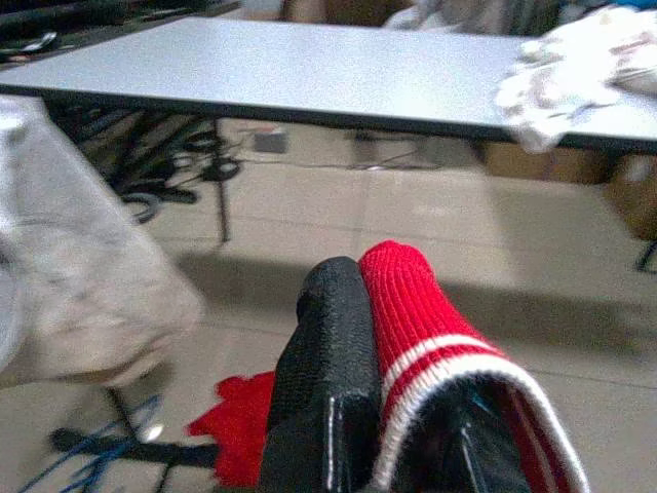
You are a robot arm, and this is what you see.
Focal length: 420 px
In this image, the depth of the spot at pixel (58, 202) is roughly 39.3 centimetres.
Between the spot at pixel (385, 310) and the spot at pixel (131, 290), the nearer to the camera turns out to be the spot at pixel (385, 310).
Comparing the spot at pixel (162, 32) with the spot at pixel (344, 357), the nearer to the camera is the spot at pixel (344, 357).
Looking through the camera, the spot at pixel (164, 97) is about 51.9 centimetres away.
